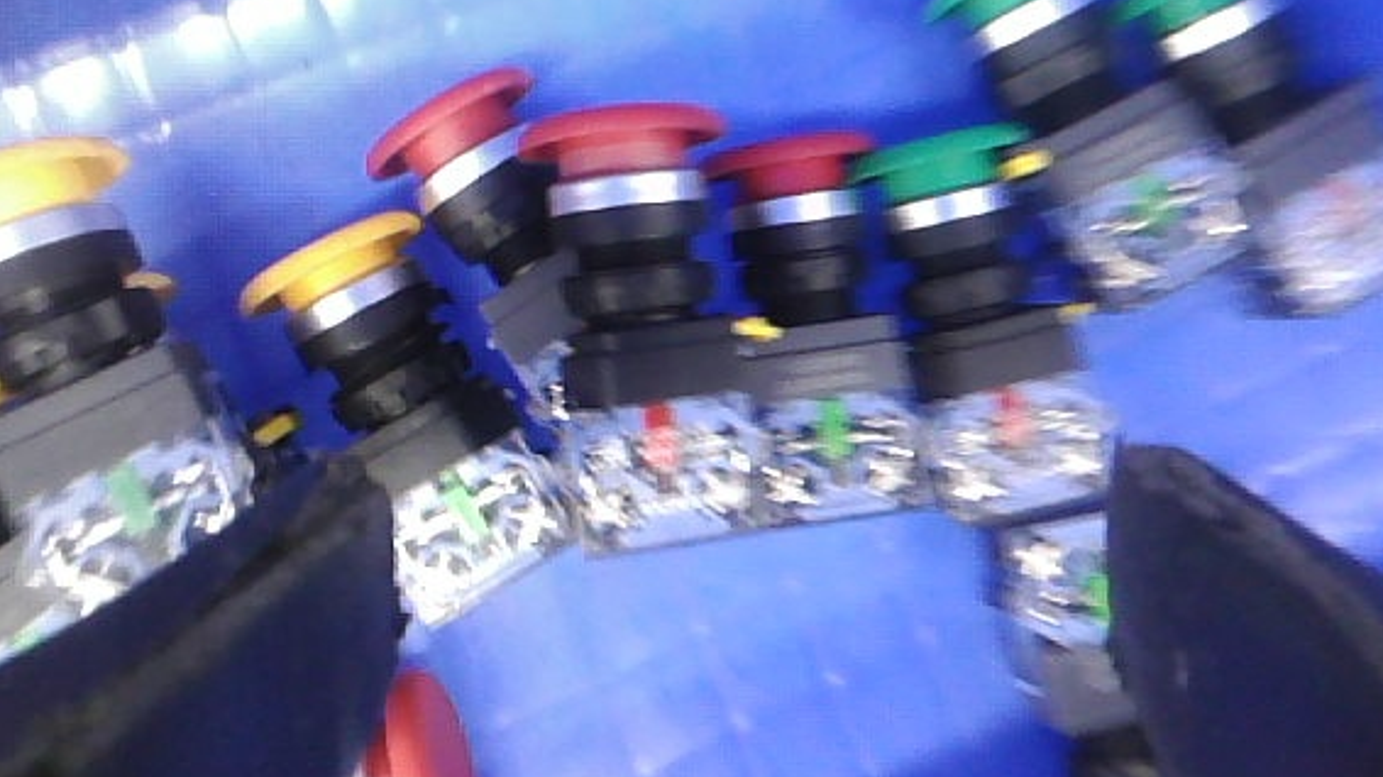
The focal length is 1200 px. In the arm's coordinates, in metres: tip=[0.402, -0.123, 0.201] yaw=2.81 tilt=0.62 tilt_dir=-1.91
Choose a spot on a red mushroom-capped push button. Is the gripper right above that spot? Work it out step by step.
Red mushroom-capped push button: at (475, 111)
Going straight down, the gripper lands at: (710, 592)
Offset right in the image ≈ -0.050 m
Offset up in the image ≈ 0.090 m
Image right, in the arm's axes = (cos(yaw), sin(yaw)) = (cos(2.81), sin(2.81)) = (-0.946, 0.326)
Image up, in the arm's axes = (-sin(yaw), cos(yaw)) = (-0.326, -0.946)
Move = offset right × image right + offset up × image up = -0.050 × (-0.946, 0.326) + 0.090 × (-0.326, -0.946) = (0.018, -0.101) m
Target = tip + move = (0.402, -0.123) + (0.018, -0.101) = (0.420, -0.224) m
Distance to move = √(0.018² + (-0.101)²) = 0.103 m
Lined up (within 0.02 m)? 0.103 ≥ 0.02, so no
